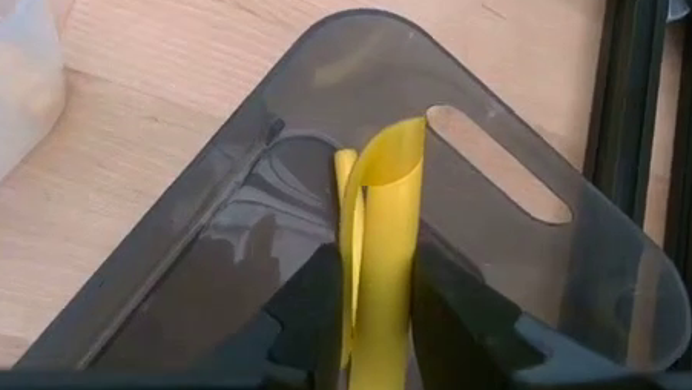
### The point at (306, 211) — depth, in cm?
19.6 centimeters

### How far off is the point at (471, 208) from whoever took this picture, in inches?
8.5 inches

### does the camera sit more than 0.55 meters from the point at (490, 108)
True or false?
false

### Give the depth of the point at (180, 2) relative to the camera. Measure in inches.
7.6 inches

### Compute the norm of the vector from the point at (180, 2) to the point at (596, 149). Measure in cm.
19.5 centimeters

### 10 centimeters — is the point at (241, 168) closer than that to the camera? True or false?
false

